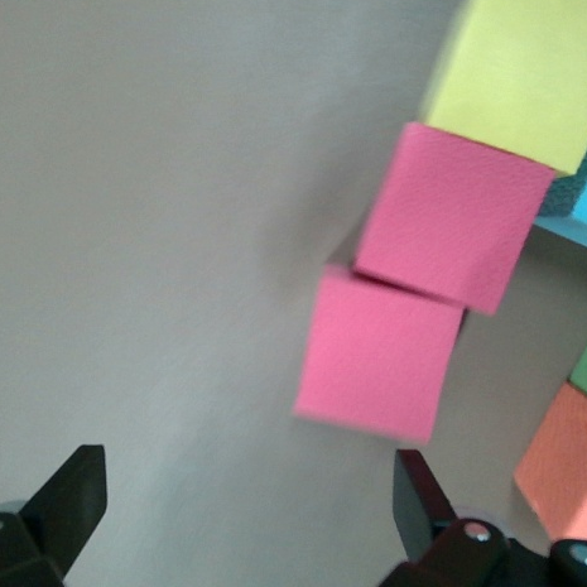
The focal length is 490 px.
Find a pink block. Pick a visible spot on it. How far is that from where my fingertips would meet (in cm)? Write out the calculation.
Where the fingertips would meet: pixel (251, 474), depth: about 16.4 cm
Pink block: pixel (458, 202), depth: about 18.5 cm
Ahead = object depth - fingertip depth = 18.5 - 16.4 = 2.1 cm
Right of the fingertips: about 7.8 cm
Down from the fingertips: about -9.5 cm
Total distance = sqrt(ahead^2 + right^2 + down^2) = sqrt(2.1^2 + 7.8^2 + (-9.5)^2) = 12.5 cm
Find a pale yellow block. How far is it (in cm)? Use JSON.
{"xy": [537, 51], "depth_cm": 17.1}
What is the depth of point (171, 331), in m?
0.272
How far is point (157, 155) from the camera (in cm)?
25.7
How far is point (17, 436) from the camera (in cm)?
29.6
